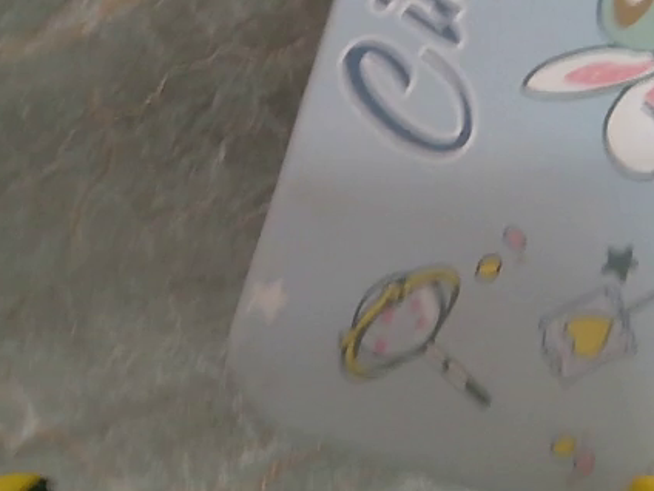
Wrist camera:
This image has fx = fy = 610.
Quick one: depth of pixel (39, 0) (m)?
0.173 metres.
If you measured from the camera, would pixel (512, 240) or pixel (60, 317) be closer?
Pixel (512, 240).
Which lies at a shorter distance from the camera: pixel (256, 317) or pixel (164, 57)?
Pixel (256, 317).
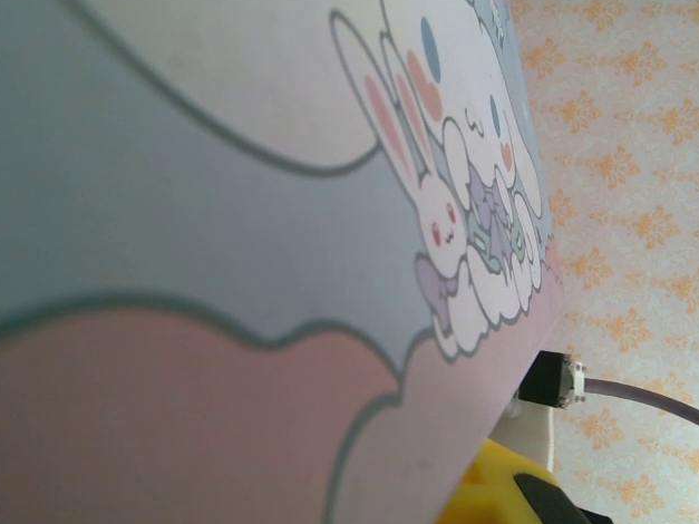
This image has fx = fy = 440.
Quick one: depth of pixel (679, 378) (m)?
0.576 metres.
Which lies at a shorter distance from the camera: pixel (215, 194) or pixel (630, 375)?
Pixel (215, 194).
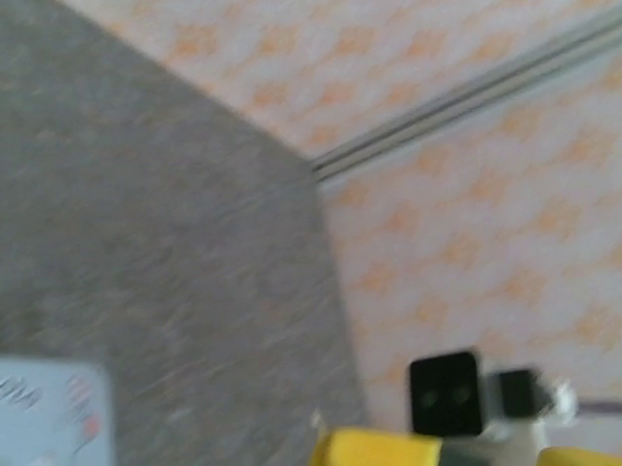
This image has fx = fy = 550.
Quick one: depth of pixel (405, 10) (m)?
0.641 metres.
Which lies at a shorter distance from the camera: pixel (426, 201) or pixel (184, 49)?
Pixel (184, 49).
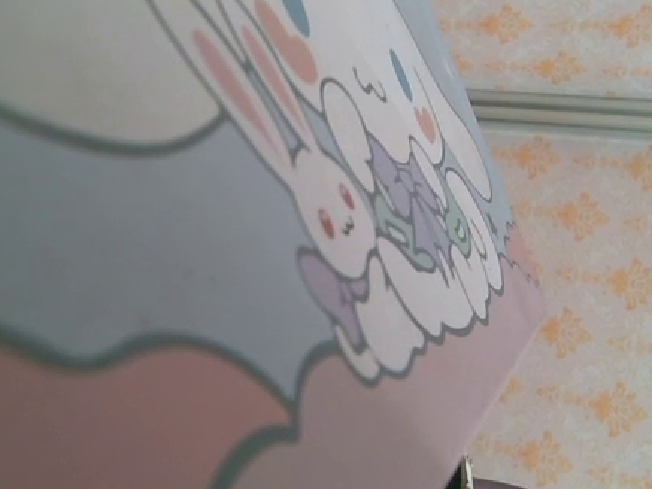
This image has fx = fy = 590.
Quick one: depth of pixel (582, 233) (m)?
0.725 metres.
